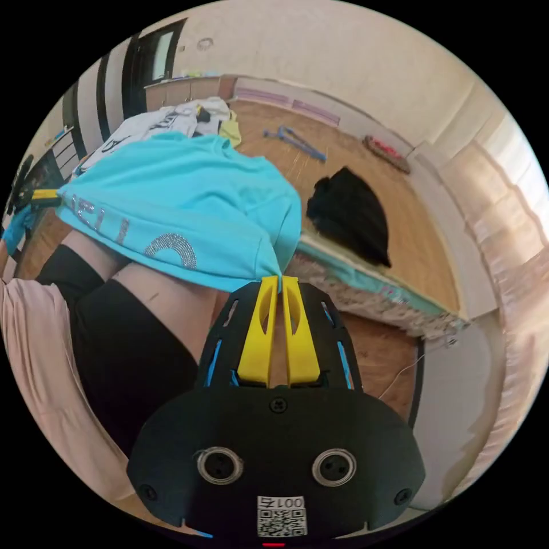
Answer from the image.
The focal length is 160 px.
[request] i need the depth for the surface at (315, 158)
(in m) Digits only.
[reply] 0.672
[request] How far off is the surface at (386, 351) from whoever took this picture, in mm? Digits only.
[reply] 962
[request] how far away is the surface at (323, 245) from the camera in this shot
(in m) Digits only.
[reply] 0.416
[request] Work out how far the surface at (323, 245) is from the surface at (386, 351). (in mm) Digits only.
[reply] 1097
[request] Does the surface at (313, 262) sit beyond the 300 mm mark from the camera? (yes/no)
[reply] yes
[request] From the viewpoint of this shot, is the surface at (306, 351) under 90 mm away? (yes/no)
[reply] yes
